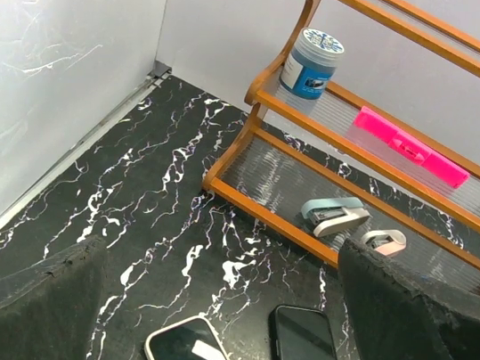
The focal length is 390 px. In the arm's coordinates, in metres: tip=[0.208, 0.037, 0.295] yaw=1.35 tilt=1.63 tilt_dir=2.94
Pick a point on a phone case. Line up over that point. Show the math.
Phone case: pixel (147, 344)
Spot straight below the gripper: below the picture
Offset right in the picture ~ 0.010 m
Offset up in the picture ~ 0.071 m
Picture right, in the arm's axes = (cos(yaw), sin(yaw)) = (cos(1.35), sin(1.35)) = (0.219, 0.976)
Picture up, in the arm's axes = (-sin(yaw), cos(yaw)) = (-0.976, 0.219)
Move = offset right * picture right + offset up * picture up = 0.010 * (0.219, 0.976) + 0.071 * (-0.976, 0.219) = (-0.067, 0.025) m
Target = tip + move = (0.208, 0.037) + (-0.067, 0.025) = (0.141, 0.062) m
Distance to move = sqrt((-0.067)**2 + 0.025**2) = 0.072 m
Lined up to begin with (within 0.02 m)? 0.072 >= 0.02, so no
